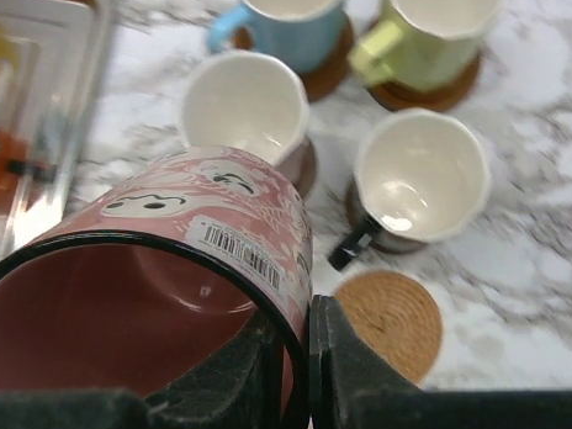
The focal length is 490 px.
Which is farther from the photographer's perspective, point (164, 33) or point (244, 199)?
point (164, 33)

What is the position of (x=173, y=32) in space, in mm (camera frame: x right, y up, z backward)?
(-103, 166, -461)

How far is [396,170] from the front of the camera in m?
0.366

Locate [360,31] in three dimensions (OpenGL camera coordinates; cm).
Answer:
(6.9, 16.7, -45.0)

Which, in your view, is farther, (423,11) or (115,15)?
(115,15)

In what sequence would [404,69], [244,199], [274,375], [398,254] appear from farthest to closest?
[398,254] → [404,69] → [244,199] → [274,375]

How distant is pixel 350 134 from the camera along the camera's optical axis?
43.2cm

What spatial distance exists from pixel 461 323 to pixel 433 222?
10.5 centimetres

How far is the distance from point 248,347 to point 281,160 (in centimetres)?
22.1

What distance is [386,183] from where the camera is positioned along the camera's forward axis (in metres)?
0.398

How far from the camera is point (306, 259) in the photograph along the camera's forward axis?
15.4 centimetres

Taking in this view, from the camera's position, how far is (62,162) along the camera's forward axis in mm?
439

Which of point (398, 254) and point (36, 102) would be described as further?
point (36, 102)

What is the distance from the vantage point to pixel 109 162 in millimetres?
440

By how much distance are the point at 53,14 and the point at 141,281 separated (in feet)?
1.263

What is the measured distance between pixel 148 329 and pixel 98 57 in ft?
1.142

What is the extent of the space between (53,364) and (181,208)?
6.6 cm

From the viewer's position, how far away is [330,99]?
0.439 m

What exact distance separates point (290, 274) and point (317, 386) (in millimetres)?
53

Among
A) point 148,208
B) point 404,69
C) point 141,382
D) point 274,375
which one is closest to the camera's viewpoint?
point 274,375

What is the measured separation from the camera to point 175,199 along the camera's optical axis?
0.129 m

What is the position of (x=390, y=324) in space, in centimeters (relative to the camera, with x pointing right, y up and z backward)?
(8.6, -9.1, -39.2)

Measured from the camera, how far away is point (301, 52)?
37.8 cm
